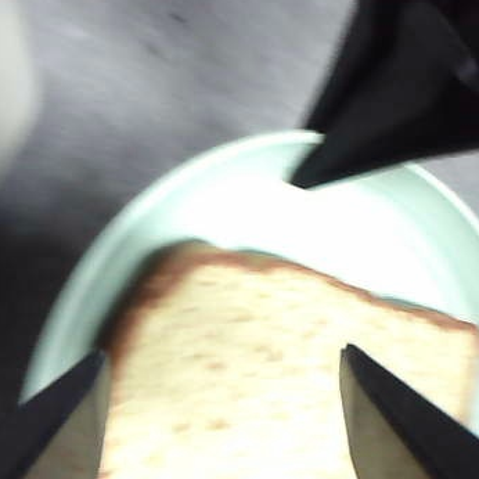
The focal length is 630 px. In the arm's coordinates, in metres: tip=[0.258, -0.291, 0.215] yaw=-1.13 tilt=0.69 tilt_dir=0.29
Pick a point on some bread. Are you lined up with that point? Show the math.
Bread: at (244, 463)
Spot straight below the gripper: (204, 384)
Gap right in the picture ≈ 0.013 m
Gap up in the picture ≈ -0.023 m
Picture right, in the arm's axes = (cos(yaw), sin(yaw)) = (cos(-1.13), sin(-1.13)) = (0.427, -0.904)
Picture up, in the arm's axes = (-sin(yaw), cos(yaw)) = (0.904, 0.427)
Move = gap right × picture right + gap up × picture up = 0.013 × (0.427, -0.904) + (-0.023) × (0.904, 0.427) = (-0.015, -0.022) m
Goal = tip + move = (0.258, -0.291) + (-0.015, -0.022) = (0.243, -0.313) m
Distance to move = √((-0.015)² + (-0.022)²) = 0.027 m
Lined up (within 0.02 m)? 0.027 ≥ 0.02, so no
